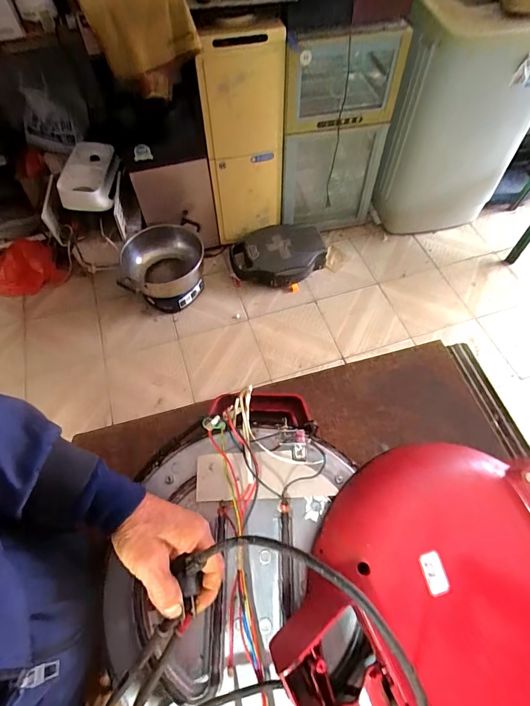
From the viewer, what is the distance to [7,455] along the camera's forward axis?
0.33m

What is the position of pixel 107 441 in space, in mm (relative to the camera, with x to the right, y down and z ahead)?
(-230, 130, 578)

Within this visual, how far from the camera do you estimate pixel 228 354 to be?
1650 mm

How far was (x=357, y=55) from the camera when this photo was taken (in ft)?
4.94

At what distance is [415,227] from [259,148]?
0.92m

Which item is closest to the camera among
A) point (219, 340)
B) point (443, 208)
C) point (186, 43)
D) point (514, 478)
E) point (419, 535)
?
point (419, 535)

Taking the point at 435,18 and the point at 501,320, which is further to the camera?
the point at 501,320

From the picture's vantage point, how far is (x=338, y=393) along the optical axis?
0.60m

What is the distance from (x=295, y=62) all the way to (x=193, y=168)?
0.54 metres

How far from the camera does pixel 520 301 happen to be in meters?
1.76

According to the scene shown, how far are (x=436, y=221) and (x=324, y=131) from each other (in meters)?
0.77

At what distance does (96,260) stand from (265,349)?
89.0cm

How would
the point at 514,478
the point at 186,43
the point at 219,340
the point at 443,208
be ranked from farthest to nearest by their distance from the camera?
1. the point at 443,208
2. the point at 219,340
3. the point at 186,43
4. the point at 514,478

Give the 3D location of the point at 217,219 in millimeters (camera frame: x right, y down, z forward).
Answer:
(-219, -613, 1807)

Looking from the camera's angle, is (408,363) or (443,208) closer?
(408,363)

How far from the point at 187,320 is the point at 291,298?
1.536 feet

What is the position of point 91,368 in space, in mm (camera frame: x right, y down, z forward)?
(-754, 68, 1710)

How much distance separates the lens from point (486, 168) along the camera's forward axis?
1700 millimetres

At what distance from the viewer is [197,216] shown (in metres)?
1.80

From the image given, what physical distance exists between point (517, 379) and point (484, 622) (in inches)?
55.91

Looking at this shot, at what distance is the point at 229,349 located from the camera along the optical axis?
1658mm

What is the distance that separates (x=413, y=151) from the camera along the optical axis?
1691 millimetres
